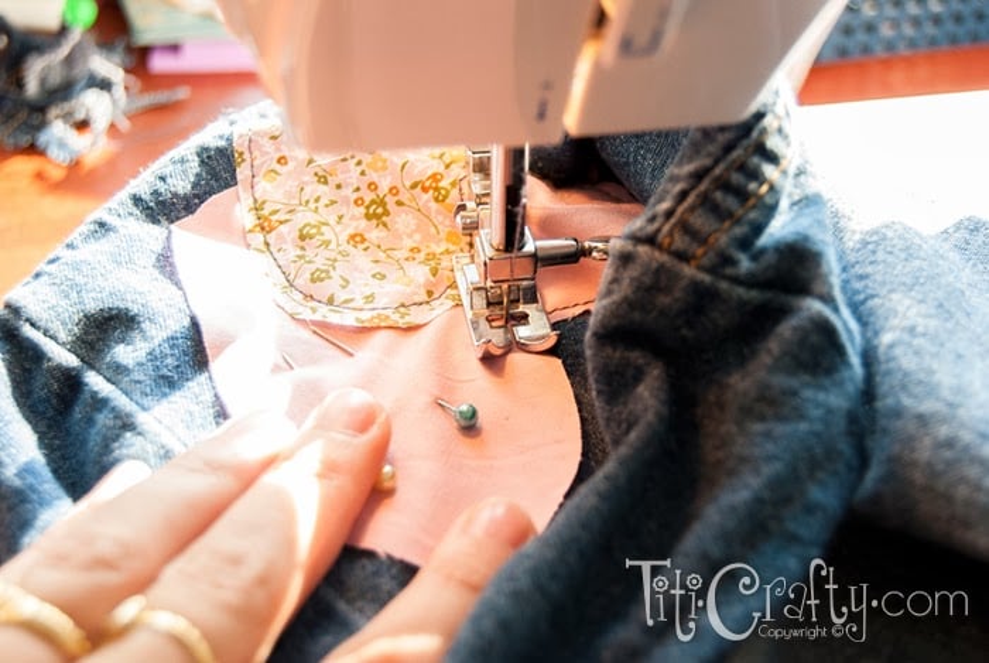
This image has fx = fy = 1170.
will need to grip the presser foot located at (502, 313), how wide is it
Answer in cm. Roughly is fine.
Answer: 2 cm.
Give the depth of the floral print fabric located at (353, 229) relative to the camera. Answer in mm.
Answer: 267 mm.
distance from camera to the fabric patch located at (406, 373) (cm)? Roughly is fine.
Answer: 24 cm.
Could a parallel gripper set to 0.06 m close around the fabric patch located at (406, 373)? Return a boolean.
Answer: False
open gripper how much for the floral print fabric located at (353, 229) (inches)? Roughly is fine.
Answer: 2 in.
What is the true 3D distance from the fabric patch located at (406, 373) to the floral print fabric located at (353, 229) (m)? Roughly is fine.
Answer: 0.04 m.
